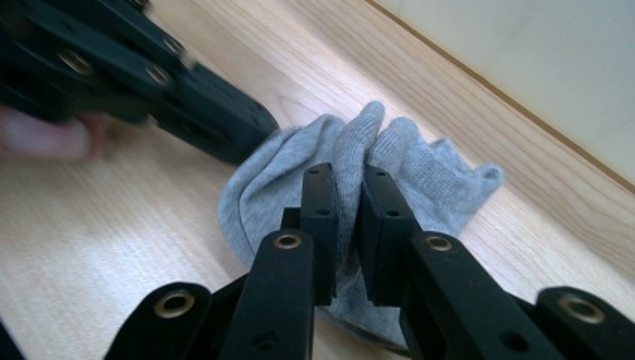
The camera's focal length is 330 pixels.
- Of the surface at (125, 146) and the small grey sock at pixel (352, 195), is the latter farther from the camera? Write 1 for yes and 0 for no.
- 0
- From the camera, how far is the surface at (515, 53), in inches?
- The camera is 5.7 inches from the surface at (515, 53).
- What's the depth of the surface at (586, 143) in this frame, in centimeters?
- Depth: 14.9 centimeters.
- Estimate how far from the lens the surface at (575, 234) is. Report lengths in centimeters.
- The surface at (575, 234) sits about 14.2 centimeters away.
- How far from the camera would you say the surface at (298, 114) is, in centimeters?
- Depth: 15.8 centimeters.
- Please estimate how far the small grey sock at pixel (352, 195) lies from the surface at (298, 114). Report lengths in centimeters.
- 7.7 centimeters or so.
